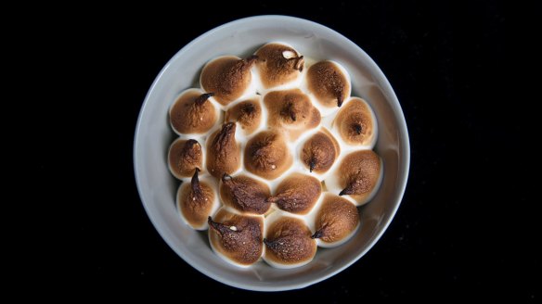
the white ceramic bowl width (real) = 15.9 cm
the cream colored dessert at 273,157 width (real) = 12.6 cm
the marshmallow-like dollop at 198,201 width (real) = 2.4 cm
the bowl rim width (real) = 15.5 cm
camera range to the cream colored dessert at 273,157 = 41.8 cm
